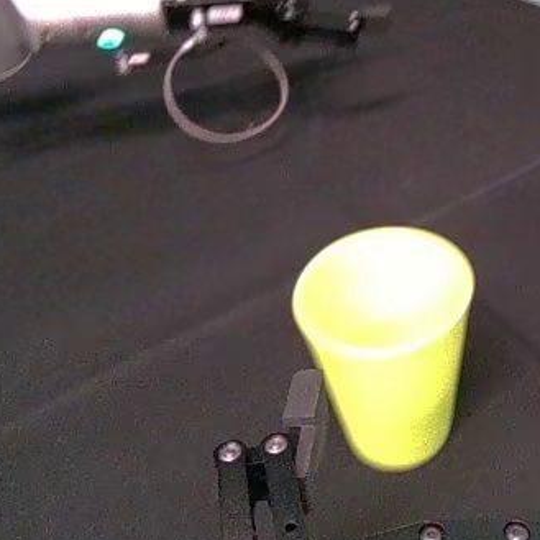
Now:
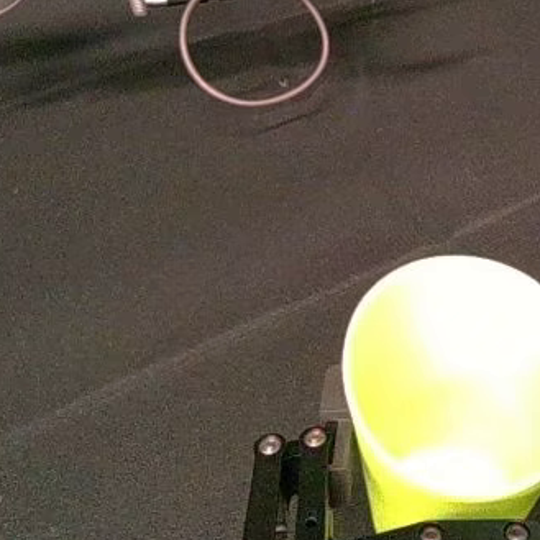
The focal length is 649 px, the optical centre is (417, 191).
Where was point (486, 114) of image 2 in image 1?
[418, 141]
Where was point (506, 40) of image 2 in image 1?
[432, 82]
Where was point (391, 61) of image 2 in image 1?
[337, 104]
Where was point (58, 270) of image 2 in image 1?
[70, 279]
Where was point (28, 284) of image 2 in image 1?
[47, 292]
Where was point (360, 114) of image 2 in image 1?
[314, 146]
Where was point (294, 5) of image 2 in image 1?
[250, 62]
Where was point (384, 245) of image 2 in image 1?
hidden
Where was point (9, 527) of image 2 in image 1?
[60, 460]
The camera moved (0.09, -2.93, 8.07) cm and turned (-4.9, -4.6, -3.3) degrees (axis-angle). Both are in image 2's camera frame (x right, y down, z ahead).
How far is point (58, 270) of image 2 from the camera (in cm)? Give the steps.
Match in image 1: (70, 279)
Lens distortion: small
Corrected for the turn = (70, 279) rotated by (4.9, 4.6, 3.3) degrees = (134, 203)
Parallax in x = 134 - 58 = 76 px
Pixels from centre = 134 - 417 = -283 px
Depth = (focal length × move right - pixels from centre × move ahead) / parallax = (649 × 0.09 - (-283) × 8.07) / 76 = (58.41 - (-2283.81)) / 76 = 2342.22 / 76 = 30.8 cm
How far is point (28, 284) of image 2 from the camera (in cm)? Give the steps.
Match in image 1: (47, 292)
Lens distortion: small
Corrected for the turn = (47, 292) rotated by (4.9, 4.6, 3.3) degrees = (112, 214)
Parallax in x = 112 - 28 = 84 px
Pixels from centre = 112 - 417 = -305 px
Depth = (focal length × move right - pixels from centre × move ahead) / parallax = (649 × 0.09 - (-305) × 8.07) / 84 = (58.41 - (-2461.35)) / 84 = 2519.76 / 84 = 30.0 cm
